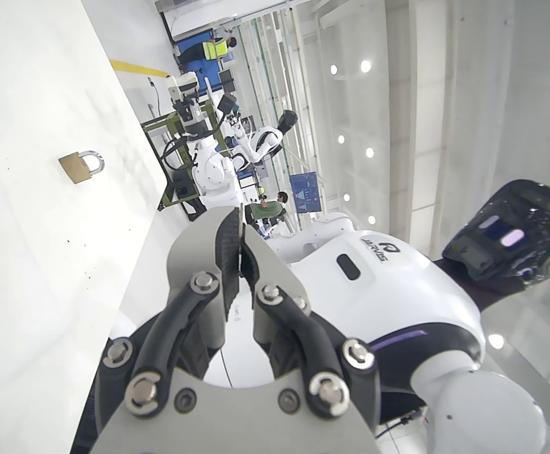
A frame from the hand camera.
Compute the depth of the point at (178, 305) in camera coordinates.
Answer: About 79 millimetres from the camera.
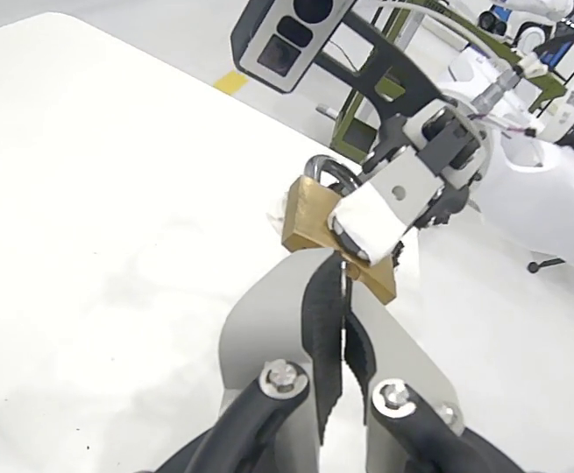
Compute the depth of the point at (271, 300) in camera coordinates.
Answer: About 101 millimetres from the camera.
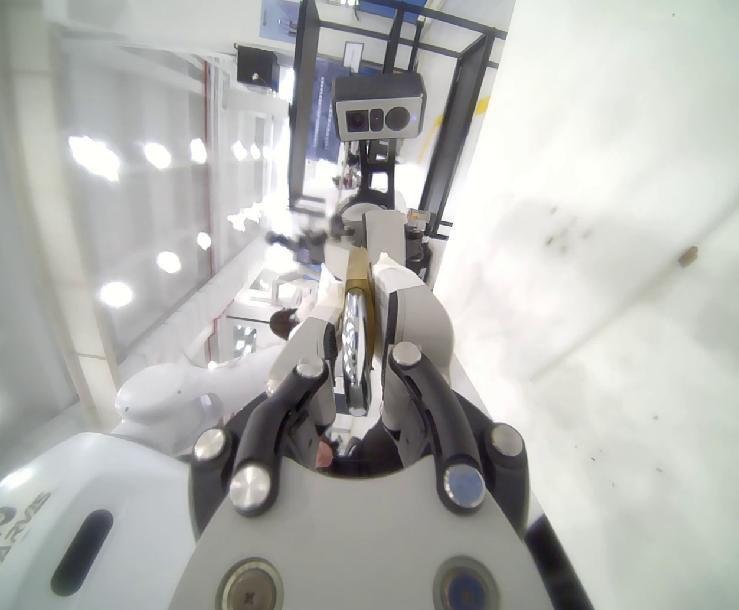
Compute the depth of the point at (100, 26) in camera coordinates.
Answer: About 2944 millimetres from the camera.
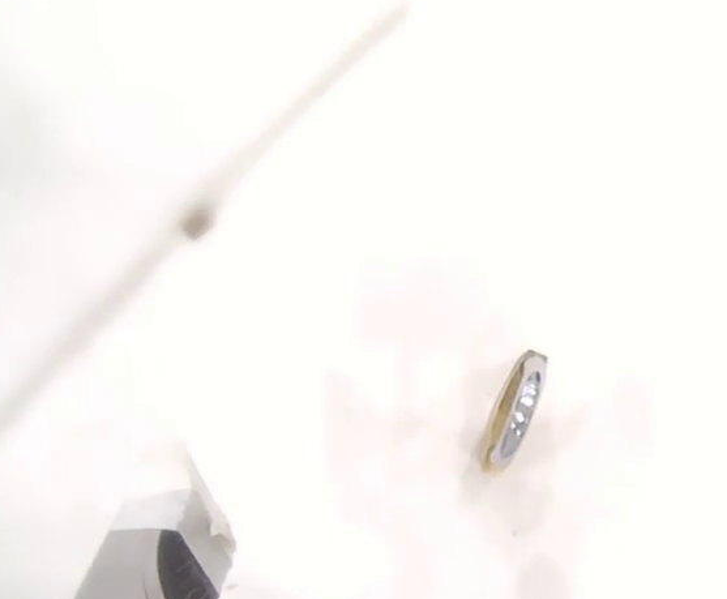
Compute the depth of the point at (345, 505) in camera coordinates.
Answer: About 240 millimetres from the camera.
